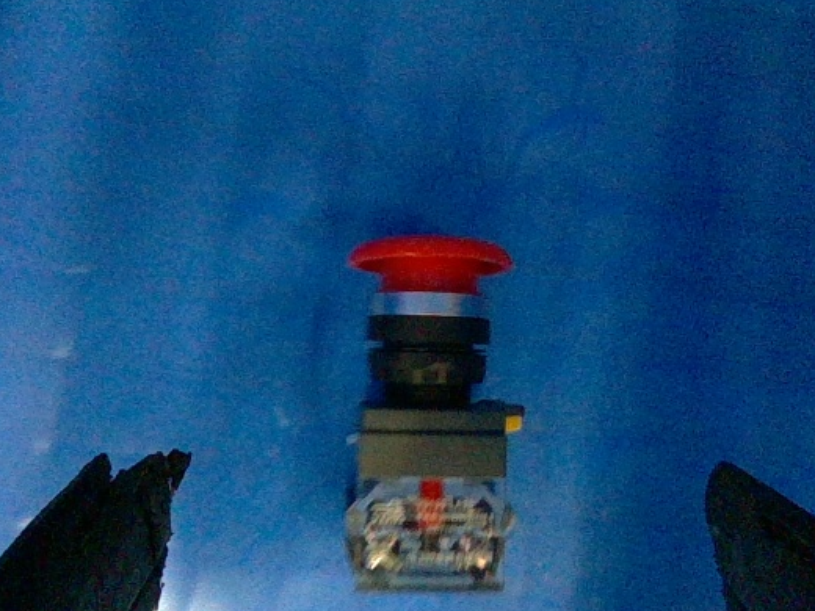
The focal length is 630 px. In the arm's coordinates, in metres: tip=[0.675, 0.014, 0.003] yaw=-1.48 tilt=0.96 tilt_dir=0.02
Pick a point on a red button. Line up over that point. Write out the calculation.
Red button: pixel (427, 409)
Where the gripper would land: (393, 523)
Offset right in the image ≈ 0.008 m
Offset up in the image ≈ 0.027 m
Image right, in the arm's axes = (cos(yaw), sin(yaw)) = (cos(-1.48), sin(-1.48)) = (0.091, -0.996)
Image up, in the arm's axes = (-sin(yaw), cos(yaw)) = (0.996, 0.091)
Move = offset right · image right + offset up · image up = 0.008 · (0.091, -0.996) + 0.027 · (0.996, 0.091) = (0.028, -0.006) m
New position = tip + move = (0.675, 0.014) + (0.028, -0.006) = (0.703, 0.008) m
Distance to move = √(0.028² + (-0.006)²) = 0.029 m
Lined up to begin with (within 0.02 m)? 0.029 ≥ 0.02, so no
